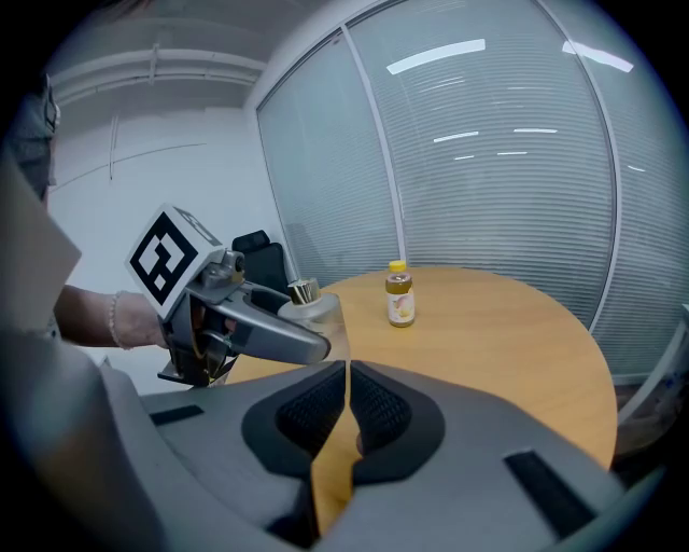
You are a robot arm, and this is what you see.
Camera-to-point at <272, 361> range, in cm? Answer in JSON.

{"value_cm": 37.4}

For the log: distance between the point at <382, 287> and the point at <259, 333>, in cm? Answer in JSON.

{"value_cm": 59.7}

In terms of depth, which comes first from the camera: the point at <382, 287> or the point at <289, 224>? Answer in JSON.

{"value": "point at <382, 287>"}

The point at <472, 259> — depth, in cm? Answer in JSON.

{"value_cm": 65.3}

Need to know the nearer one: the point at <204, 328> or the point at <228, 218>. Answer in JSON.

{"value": "point at <204, 328>"}

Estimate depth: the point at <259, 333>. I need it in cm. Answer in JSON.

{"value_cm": 11.3}

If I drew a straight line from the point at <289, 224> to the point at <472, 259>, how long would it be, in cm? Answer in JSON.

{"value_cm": 136.2}

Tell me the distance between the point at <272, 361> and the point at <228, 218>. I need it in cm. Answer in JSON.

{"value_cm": 147.0}

